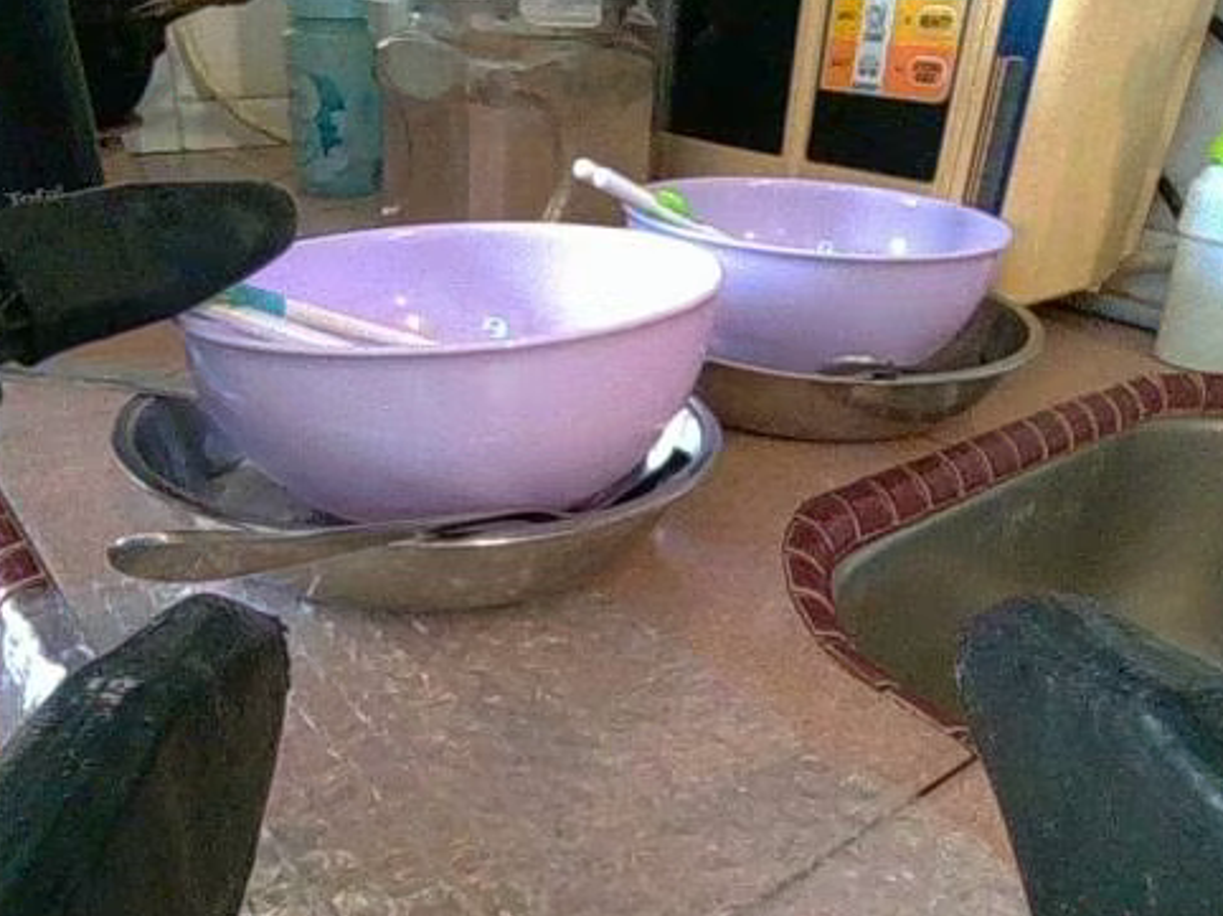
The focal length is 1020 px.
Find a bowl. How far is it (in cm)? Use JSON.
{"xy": [597, 333], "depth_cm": 21.3}
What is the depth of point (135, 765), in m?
0.07
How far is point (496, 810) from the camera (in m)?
0.19
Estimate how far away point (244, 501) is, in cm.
26.6
